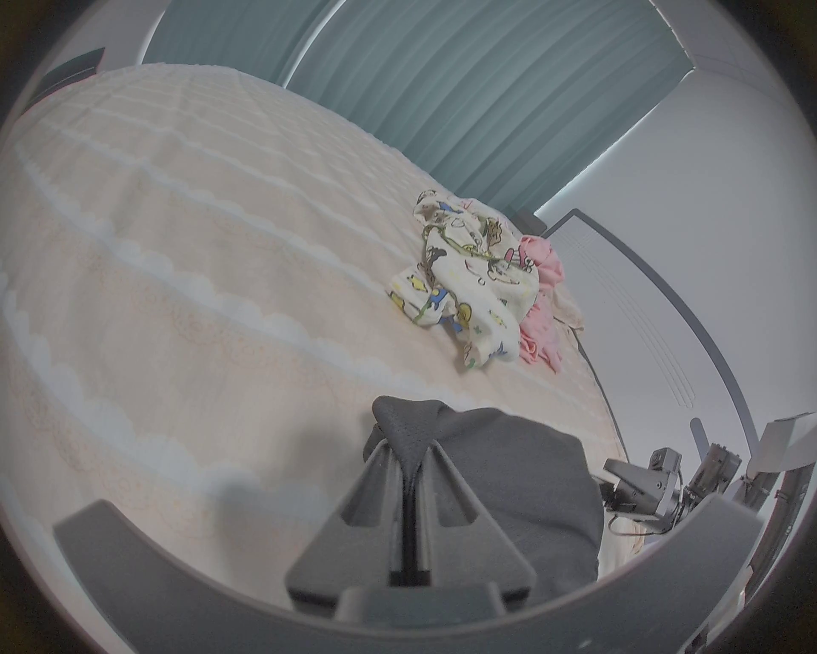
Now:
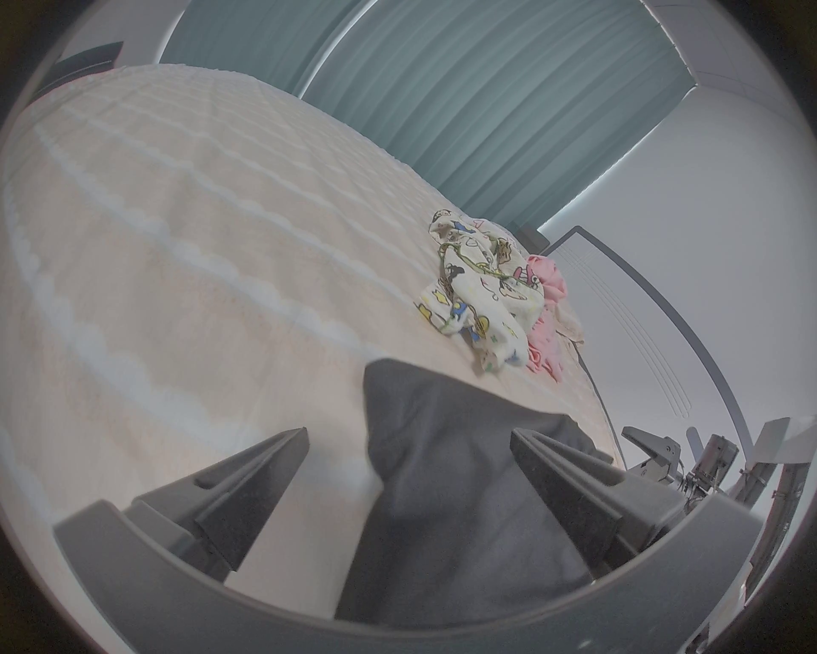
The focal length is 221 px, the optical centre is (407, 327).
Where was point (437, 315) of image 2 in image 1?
[410, 304]
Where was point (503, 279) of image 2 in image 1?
[493, 261]
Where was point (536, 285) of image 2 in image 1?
[530, 268]
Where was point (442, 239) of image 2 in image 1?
[427, 221]
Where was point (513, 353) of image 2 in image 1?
[500, 346]
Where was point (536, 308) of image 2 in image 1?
[530, 293]
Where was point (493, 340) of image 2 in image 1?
[477, 331]
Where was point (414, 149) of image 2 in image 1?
[404, 133]
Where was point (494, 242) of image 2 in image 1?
[483, 222]
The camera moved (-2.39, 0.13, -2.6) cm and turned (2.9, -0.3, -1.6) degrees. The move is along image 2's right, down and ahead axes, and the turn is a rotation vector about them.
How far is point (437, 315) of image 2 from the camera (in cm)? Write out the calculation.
In image 1: (410, 304)
Lens distortion: small
With the camera's turn undone = (410, 304) rotated by (-2.9, 0.3, 1.6) degrees = (412, 315)
Disparity in x = 412 − 437 = -25 px
Pixels from centre = 412 − 407 = 5 px
Depth = (focal length × move right − pixels from centre × move ahead) / disparity = (221 × (-2.39) − 5 × (-2.6)) / (-25) = (-528.19 − (-13)) / (-25) = -515.19 / (-25) = 20.6 cm
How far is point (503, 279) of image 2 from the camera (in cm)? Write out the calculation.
In image 1: (493, 261)
Lens distortion: small
With the camera's turn undone = (493, 261) rotated by (-2.9, 0.3, 1.6) degrees = (495, 275)
Disparity in x = 495 − 503 = -8 px, too small to triangulate
Depth by eye ≈ 32.2 cm
